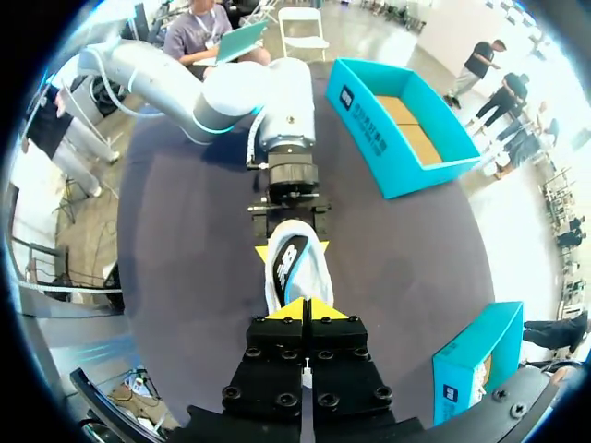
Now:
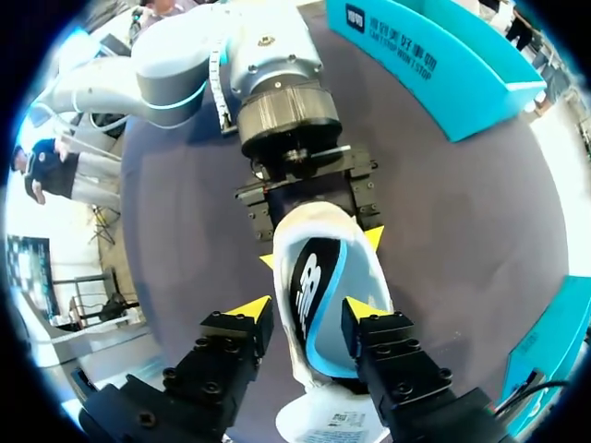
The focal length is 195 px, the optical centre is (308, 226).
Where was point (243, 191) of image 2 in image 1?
[252, 206]
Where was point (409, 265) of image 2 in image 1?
[343, 271]
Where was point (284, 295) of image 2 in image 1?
[270, 267]
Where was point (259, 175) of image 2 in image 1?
[264, 199]
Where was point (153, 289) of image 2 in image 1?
[142, 265]
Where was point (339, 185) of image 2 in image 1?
[306, 214]
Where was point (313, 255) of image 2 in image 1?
[292, 245]
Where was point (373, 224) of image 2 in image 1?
[323, 239]
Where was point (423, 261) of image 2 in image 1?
[353, 271]
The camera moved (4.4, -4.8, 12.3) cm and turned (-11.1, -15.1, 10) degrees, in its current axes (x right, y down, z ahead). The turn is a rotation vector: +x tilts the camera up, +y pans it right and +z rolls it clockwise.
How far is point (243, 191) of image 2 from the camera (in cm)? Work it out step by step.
Same point in image 1: (252, 206)
Lens distortion: small
Without the rotation = (252, 206) rotated by (11.1, 15.1, -10) degrees = (298, 174)
Disparity in x = 298 - 243 = 55 px
Pixels from centre = 298 - 308 = -10 px
Depth = (focal length * move right - pixels from centre * move ahead) / disparity = (195 * 4.4 - (-10) * 12.3) / 55 = (858 - (-123)) / 55 = 981 / 55 = 17.8 cm
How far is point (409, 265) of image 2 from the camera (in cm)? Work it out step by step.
Same point in image 1: (343, 271)
Lens distortion: too large to triangulate
Depth by eye: about 20.5 cm
